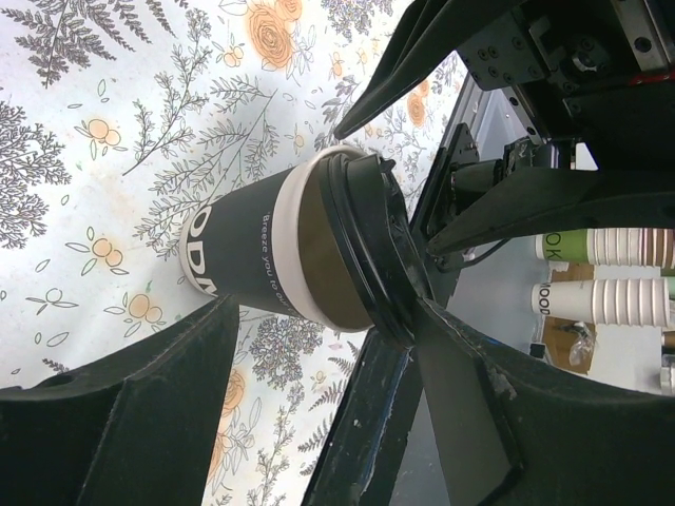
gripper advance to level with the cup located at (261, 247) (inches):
1.2
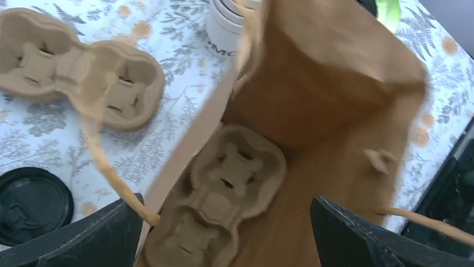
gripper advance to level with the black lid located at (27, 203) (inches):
4.6
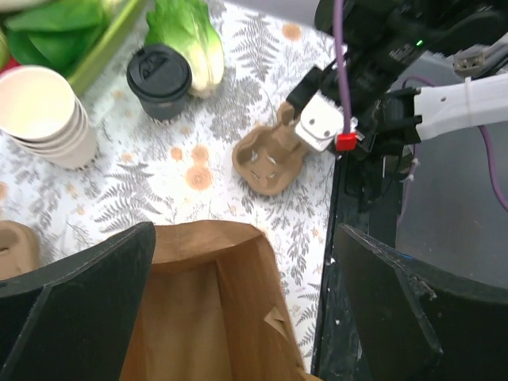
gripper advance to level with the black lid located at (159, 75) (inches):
12.4
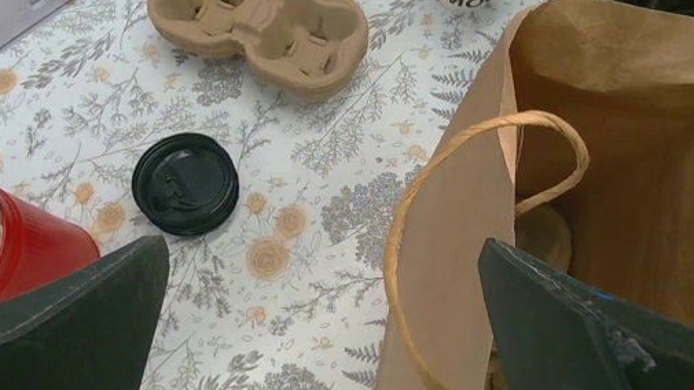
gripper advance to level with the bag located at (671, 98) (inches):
4.7
